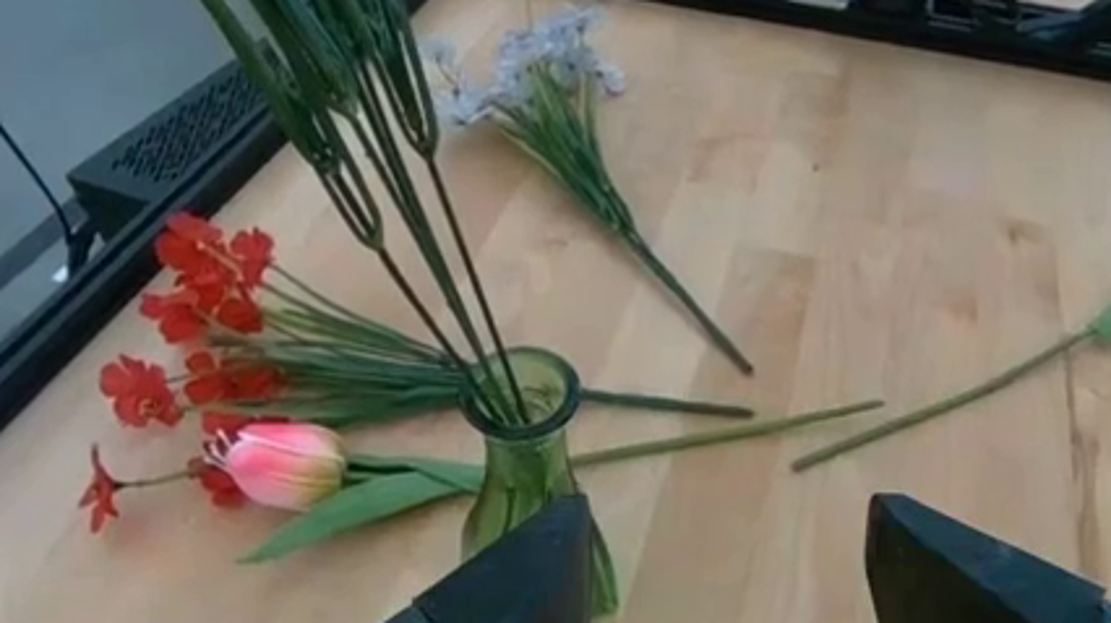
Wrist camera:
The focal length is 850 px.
Camera distance of the green vase at pixel column 525, row 470, in centimeters? Leave out the unit.
Answer:
26.9
Camera distance of the pink bud at pixel column 282, row 460, in centimeters? Leave out the unit.
Answer:
34.4
Camera distance of the bloom at pixel column 131, row 379, in centimeters? Leave out the unit.
Answer:
37.9
length the pink bud at pixel column 282, row 460 please
[centimeters] Leave out the unit.
Answer:
5.0
What's the grasp width for the pink bud at pixel column 282, row 460, in centimeters? Leave out the unit.
Answer:
3.4
how far the green vase at pixel column 525, row 470 from the bloom at pixel column 131, row 379
[centimeters] Leave out the unit.
Answer:
22.6
